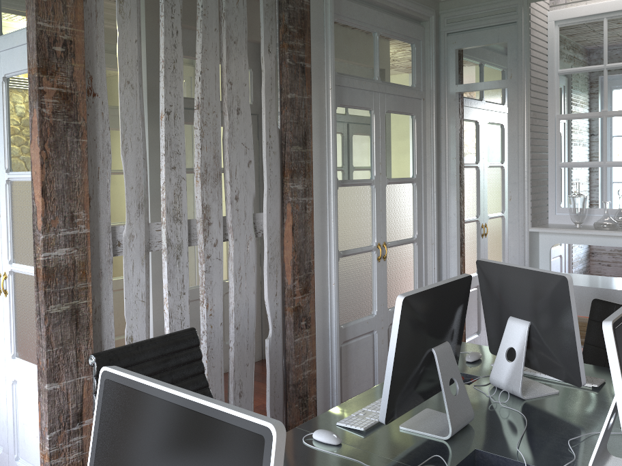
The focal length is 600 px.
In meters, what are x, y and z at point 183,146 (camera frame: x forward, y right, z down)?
(2.59, -0.55, -0.37)

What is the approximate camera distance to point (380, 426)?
2.08m

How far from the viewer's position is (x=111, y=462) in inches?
46.6

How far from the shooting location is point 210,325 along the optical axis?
2.77 meters

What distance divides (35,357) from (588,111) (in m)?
3.57

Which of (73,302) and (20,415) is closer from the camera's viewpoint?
(73,302)

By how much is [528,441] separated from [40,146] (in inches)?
74.0

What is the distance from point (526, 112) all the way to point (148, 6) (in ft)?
8.62

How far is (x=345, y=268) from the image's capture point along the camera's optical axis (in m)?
3.56

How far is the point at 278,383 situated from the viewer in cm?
314

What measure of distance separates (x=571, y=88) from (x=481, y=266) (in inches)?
83.8

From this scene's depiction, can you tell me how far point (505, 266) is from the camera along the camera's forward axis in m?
2.39

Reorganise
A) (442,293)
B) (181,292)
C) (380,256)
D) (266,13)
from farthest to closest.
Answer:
(380,256), (266,13), (181,292), (442,293)

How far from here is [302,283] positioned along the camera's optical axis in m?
3.18

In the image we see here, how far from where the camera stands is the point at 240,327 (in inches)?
115

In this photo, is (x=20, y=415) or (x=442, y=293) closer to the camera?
(x=442, y=293)

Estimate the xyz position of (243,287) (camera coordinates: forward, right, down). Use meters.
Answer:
(2.91, -0.32, 0.26)

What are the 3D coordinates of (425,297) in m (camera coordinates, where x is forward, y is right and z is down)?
(1.93, 0.37, 0.20)

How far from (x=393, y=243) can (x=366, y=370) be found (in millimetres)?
818

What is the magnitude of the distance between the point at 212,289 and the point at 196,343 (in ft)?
1.69

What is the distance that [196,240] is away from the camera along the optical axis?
2701 millimetres

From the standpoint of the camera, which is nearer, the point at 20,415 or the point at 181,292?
the point at 181,292

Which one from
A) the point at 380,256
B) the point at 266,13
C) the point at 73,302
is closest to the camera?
the point at 73,302
